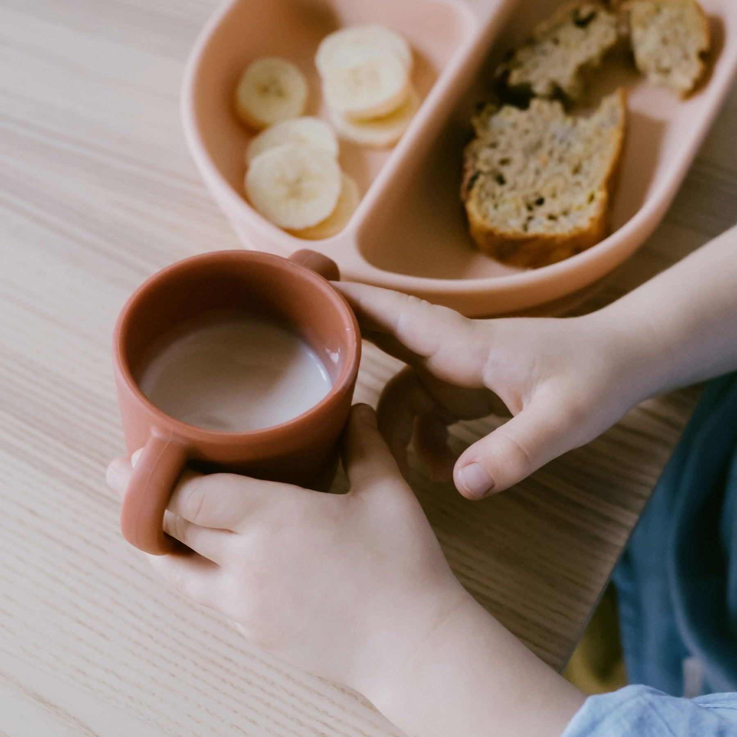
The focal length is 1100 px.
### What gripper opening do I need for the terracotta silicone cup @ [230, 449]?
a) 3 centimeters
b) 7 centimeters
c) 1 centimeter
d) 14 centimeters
b

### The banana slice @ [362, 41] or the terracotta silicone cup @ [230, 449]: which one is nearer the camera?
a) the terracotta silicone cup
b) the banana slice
a

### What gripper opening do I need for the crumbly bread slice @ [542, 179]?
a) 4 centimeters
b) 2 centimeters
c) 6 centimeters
c

